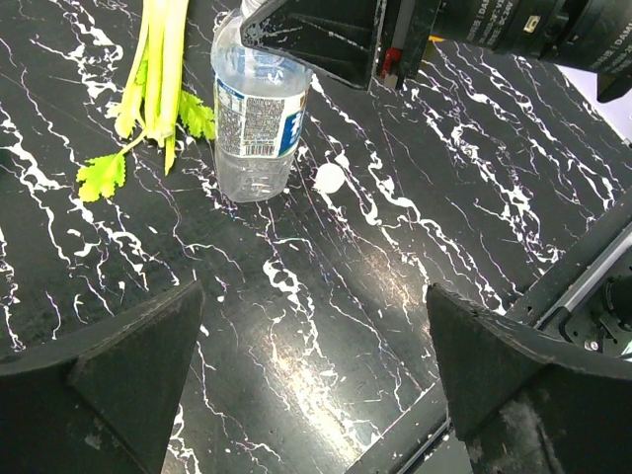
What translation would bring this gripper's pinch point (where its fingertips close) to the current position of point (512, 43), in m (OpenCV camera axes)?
(0.092, -0.110, 0.026)

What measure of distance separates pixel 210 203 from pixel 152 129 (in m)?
0.10

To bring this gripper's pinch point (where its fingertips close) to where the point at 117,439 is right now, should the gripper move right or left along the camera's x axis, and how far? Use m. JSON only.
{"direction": "left", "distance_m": 0.044}

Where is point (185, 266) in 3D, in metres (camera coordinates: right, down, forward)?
(-0.128, 0.025, 0.373)

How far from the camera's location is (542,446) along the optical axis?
73 millimetres

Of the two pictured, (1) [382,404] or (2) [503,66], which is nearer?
(1) [382,404]

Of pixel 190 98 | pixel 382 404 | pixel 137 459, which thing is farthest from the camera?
pixel 190 98

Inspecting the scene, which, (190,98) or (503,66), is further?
(503,66)

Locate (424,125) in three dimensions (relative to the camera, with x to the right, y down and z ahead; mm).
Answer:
(140, -150, 503)

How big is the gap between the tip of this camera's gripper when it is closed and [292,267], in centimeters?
25.1

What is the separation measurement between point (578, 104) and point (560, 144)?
0.10 meters

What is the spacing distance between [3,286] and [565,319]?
1.915 ft

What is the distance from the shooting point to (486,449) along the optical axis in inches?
3.79

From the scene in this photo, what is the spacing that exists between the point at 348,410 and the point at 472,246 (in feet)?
0.79

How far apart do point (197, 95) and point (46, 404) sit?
0.43 meters

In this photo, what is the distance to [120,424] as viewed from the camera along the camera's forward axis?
0.291 feet

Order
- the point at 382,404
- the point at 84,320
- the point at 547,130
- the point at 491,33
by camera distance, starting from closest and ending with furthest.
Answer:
the point at 491,33
the point at 84,320
the point at 382,404
the point at 547,130

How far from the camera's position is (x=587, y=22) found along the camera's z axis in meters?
0.16

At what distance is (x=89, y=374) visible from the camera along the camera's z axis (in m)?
0.08

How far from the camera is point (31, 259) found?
1.124ft

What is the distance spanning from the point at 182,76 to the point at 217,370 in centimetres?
32.7

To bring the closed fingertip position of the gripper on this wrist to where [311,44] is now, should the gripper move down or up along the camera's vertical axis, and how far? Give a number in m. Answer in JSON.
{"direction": "up", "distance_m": 0.127}

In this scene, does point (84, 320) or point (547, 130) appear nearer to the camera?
point (84, 320)

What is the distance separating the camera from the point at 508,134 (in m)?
0.54

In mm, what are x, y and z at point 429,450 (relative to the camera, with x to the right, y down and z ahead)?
(110, 206, 374)

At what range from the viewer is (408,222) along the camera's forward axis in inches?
17.72

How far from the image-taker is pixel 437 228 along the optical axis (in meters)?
0.46
